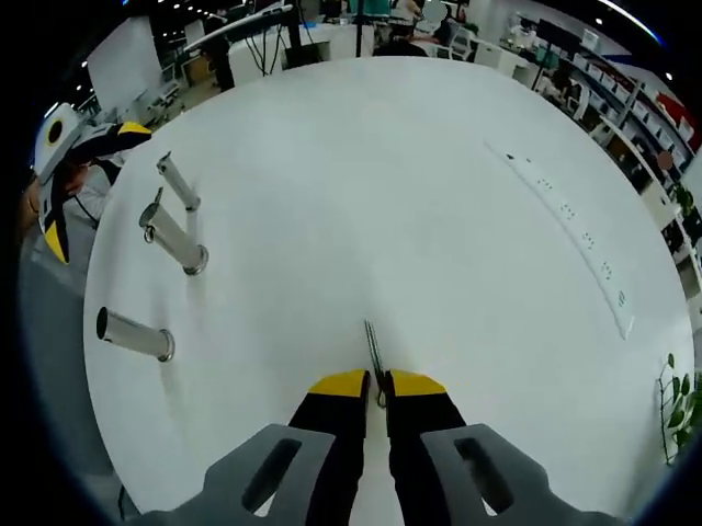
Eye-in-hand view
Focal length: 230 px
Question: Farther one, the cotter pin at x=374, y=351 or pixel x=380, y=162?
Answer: pixel x=380, y=162

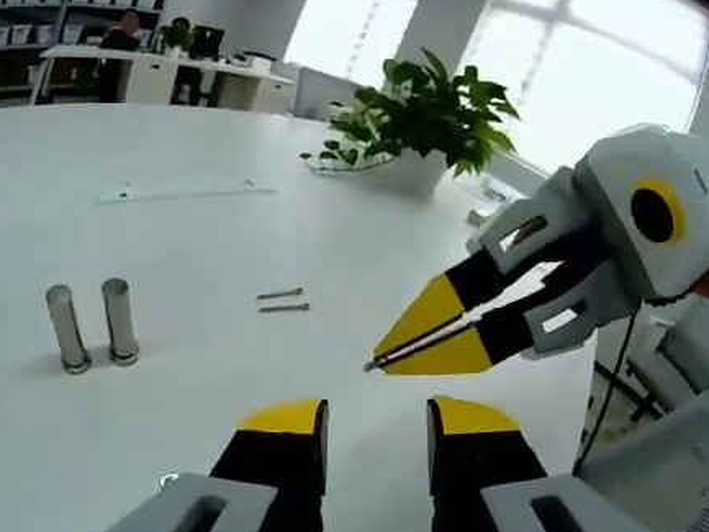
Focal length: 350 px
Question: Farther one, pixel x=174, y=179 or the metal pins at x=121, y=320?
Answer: pixel x=174, y=179

